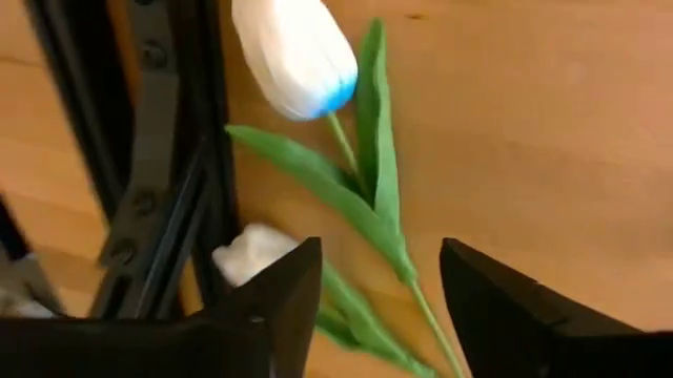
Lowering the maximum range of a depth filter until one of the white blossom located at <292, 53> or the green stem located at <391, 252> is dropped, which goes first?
the green stem
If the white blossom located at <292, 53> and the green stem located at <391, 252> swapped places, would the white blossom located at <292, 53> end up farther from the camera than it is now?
yes
